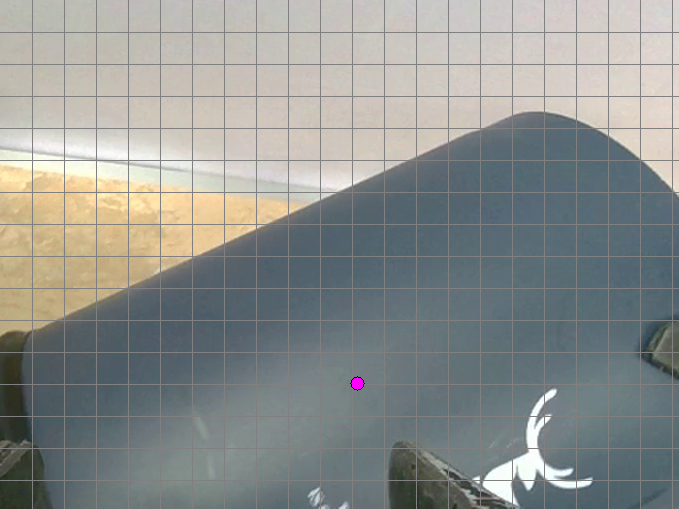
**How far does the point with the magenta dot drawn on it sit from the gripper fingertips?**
8.7 centimeters.

